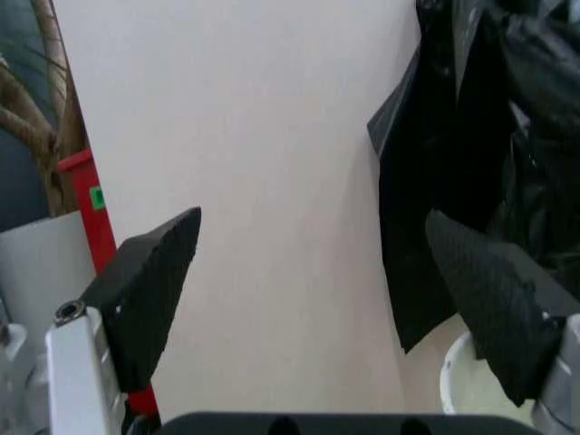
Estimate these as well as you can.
Which has the larger distance to the camera, the spot at pixel (x=333, y=174) or the spot at pixel (x=68, y=108)? Use a full sentence.
Out of the spot at pixel (x=333, y=174) and the spot at pixel (x=68, y=108), the one further from the camera is the spot at pixel (x=68, y=108).
I'd like the distance from the camera to the spot at pixel (x=26, y=148). Use a full sentence.
The distance from the camera to the spot at pixel (x=26, y=148) comes out to 0.874 m.
which of the spot at pixel (x=253, y=220) and the spot at pixel (x=552, y=175) does the camera see from farther away
Use a full sentence.
Looking at the spot at pixel (x=253, y=220) and the spot at pixel (x=552, y=175), the one further back is the spot at pixel (x=253, y=220).
